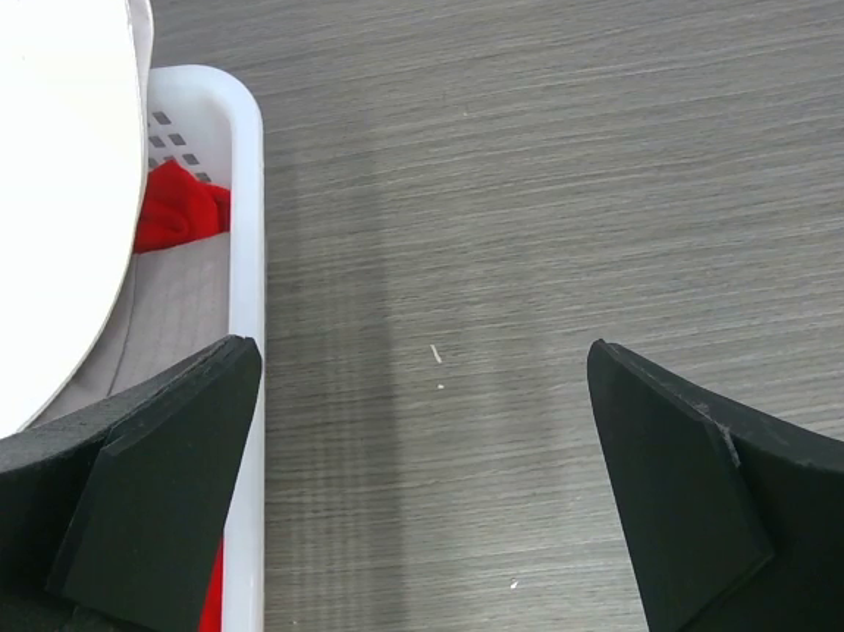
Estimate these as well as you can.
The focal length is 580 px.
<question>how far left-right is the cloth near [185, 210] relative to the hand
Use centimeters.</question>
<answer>left 12.2</answer>
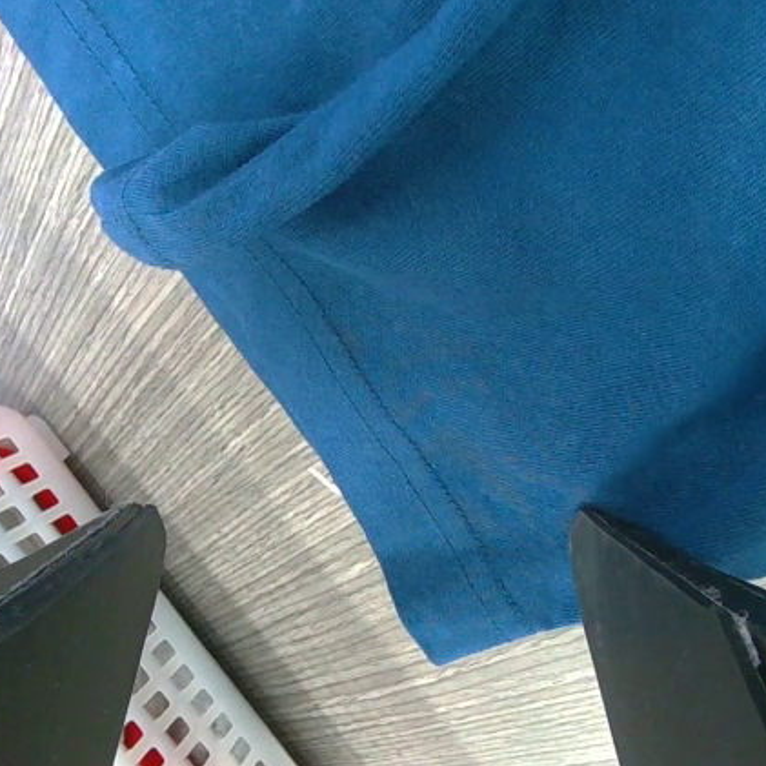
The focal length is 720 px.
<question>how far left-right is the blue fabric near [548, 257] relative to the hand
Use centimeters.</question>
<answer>right 3.2</answer>
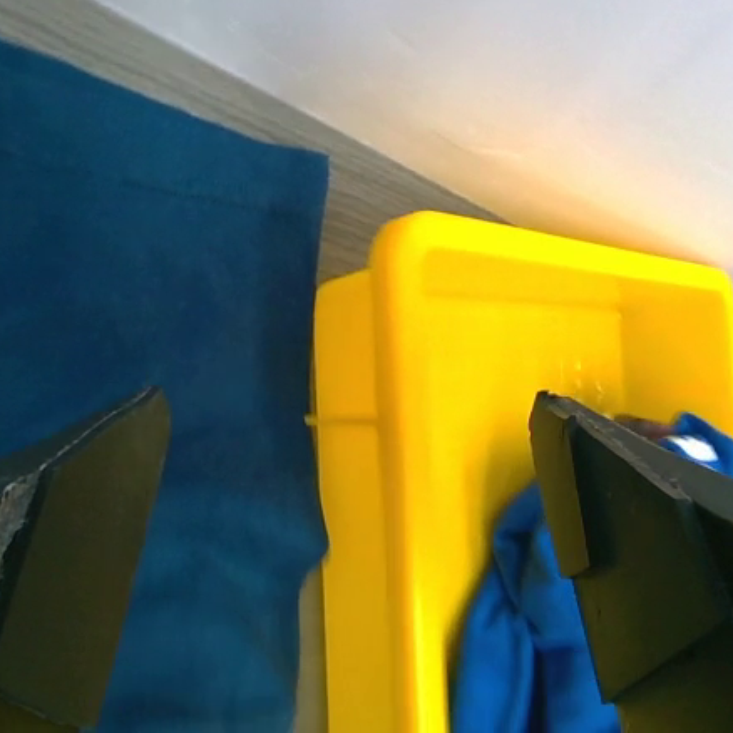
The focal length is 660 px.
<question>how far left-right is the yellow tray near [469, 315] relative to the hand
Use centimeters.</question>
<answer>right 5.1</answer>
